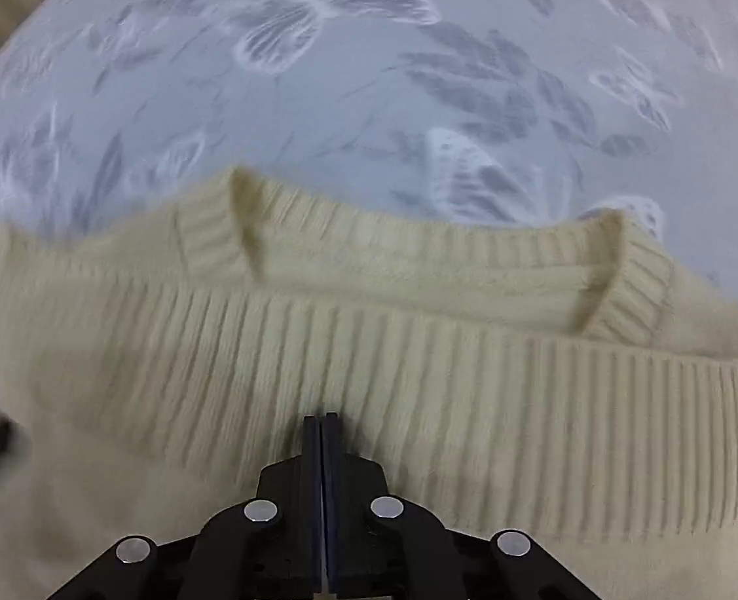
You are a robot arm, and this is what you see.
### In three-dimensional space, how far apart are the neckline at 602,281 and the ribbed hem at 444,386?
Around 7.2 centimetres.

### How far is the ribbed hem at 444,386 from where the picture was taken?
It's roughly 12.1 centimetres from the lens.

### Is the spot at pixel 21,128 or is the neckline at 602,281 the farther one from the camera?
My answer is the spot at pixel 21,128.

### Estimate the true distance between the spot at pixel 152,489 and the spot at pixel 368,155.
It's about 15.7 centimetres.

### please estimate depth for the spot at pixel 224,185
The depth is 14.6 centimetres.

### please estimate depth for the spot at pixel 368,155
Roughly 16.9 centimetres from the viewpoint.

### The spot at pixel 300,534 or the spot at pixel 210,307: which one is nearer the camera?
That's the spot at pixel 300,534.

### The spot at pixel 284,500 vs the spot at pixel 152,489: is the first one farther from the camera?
Nope.

